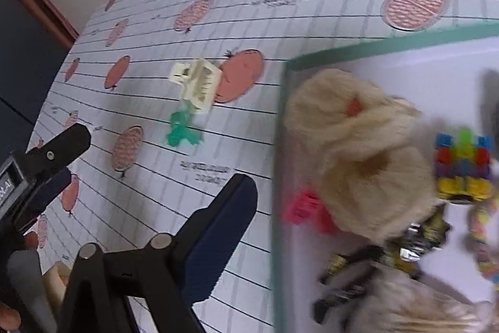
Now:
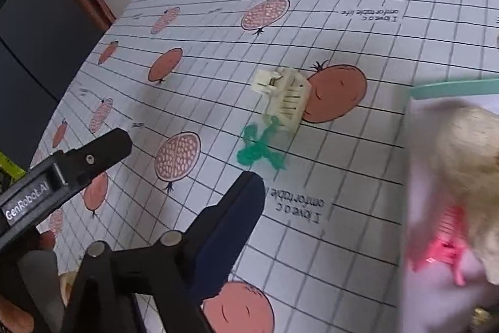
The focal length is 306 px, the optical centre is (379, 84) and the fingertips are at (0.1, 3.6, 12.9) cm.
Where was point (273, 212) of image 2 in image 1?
[194, 182]
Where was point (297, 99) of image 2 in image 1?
[209, 85]
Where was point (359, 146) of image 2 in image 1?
[255, 118]
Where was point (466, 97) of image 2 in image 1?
[340, 63]
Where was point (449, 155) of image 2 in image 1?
[294, 113]
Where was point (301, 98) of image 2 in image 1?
[212, 83]
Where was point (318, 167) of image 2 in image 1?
[225, 140]
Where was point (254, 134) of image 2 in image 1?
[179, 119]
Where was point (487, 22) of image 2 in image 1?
out of view
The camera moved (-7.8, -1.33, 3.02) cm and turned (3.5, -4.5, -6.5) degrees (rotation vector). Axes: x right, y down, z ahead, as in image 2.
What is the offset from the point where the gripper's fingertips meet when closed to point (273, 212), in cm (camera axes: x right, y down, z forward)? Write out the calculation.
Match in image 1: (194, 182)
Lens distortion: too large to triangulate
Depth by eye ≈ 20.7 cm
Right of the camera ≈ -8.0 cm
Down from the camera ≈ 9.7 cm
From the fingertips = (right, down, depth) - fingertips = (-8.0, 9.7, 20.7) - (0.1, 3.6, 12.9) = (-8.1, 6.1, 7.8) cm
If I closed now, would that point be between the fingertips? no
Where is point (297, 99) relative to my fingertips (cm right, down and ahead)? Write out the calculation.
Match in image 1: (209, 85)
Lens distortion: too large to triangulate
Depth by eye ≈ 25.0 cm
Right of the camera ≈ -6.9 cm
Down from the camera ≈ 1.3 cm
From the fingertips = (right, down, depth) - fingertips = (-6.9, 1.3, 25.0) - (0.1, 3.6, 12.9) = (-7.0, -2.3, 12.1) cm
If I closed now, would that point be between the fingertips? no
